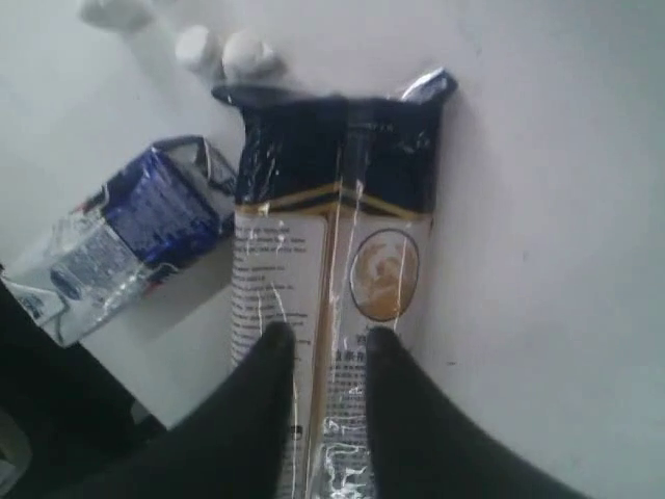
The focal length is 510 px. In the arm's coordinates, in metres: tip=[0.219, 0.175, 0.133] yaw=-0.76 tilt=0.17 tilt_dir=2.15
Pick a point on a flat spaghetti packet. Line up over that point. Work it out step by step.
Flat spaghetti packet: at (334, 251)
Where the gripper would land: (364, 236)
Gap right in the picture ≈ -0.013 m
Gap up in the picture ≈ -0.007 m
Picture right, in the arm's axes = (cos(yaw), sin(yaw)) = (cos(-0.76), sin(-0.76)) = (0.725, -0.689)
Picture up, in the arm's axes = (-sin(yaw), cos(yaw)) = (0.689, 0.725)
Move = gap right * picture right + gap up * picture up = -0.013 * (0.725, -0.689) + (-0.007) * (0.689, 0.725) = (-0.014, 0.004) m
Goal = tip + move = (0.219, 0.175) + (-0.014, 0.004) = (0.205, 0.179) m
Distance to move = sqrt((-0.014)^2 + 0.004^2) = 0.015 m
Lined up to begin with (within 0.02 m)? 0.015 < 0.02, so yes
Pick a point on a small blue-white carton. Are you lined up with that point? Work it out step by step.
Small blue-white carton: at (130, 235)
Where the gripper would land: (364, 236)
Gap right in the picture ≈ -0.089 m
Gap up in the picture ≈ 0.001 m
Picture right, in the arm's axes = (cos(yaw), sin(yaw)) = (cos(-0.76), sin(-0.76)) = (0.725, -0.689)
Picture up, in the arm's axes = (-sin(yaw), cos(yaw)) = (0.689, 0.725)
Move = gap right * picture right + gap up * picture up = -0.089 * (0.725, -0.689) + 0.001 * (0.689, 0.725) = (-0.064, 0.062) m
Goal = tip + move = (0.219, 0.175) + (-0.064, 0.062) = (0.155, 0.237) m
Distance to move = sqrt((-0.064)^2 + 0.062^2) = 0.089 m
Lined up (within 0.02 m)? 0.089 >= 0.02, so no
